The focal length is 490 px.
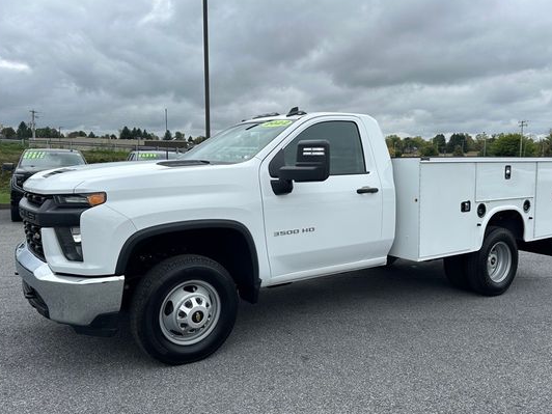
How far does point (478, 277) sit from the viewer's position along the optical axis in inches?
215

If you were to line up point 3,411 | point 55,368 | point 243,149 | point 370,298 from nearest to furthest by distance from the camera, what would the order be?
point 3,411
point 55,368
point 243,149
point 370,298

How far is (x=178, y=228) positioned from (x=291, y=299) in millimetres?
2299

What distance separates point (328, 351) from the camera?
405cm

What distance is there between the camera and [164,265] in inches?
146

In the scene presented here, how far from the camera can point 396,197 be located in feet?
16.3

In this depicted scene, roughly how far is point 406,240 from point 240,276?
1.80m

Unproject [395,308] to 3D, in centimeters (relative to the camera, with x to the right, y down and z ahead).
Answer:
(127, 107, 519)

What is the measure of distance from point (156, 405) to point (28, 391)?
915 mm

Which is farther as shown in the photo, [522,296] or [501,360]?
[522,296]

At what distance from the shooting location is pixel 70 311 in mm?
3407

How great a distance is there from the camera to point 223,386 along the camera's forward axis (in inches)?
136

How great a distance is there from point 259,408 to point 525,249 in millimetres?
4609

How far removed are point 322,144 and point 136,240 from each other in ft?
4.96

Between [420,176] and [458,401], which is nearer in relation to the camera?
[458,401]

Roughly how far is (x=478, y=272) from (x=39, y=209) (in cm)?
442

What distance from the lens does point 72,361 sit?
12.7 feet

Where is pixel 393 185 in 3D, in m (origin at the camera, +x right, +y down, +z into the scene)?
(1.17, -0.22, 4.89)

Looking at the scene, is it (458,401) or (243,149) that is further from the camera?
(243,149)

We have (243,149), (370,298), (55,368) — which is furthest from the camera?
(370,298)

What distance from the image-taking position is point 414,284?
6170mm

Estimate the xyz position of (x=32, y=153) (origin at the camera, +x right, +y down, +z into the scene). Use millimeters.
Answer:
(-6148, -1365, 12558)

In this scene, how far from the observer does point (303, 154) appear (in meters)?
3.67
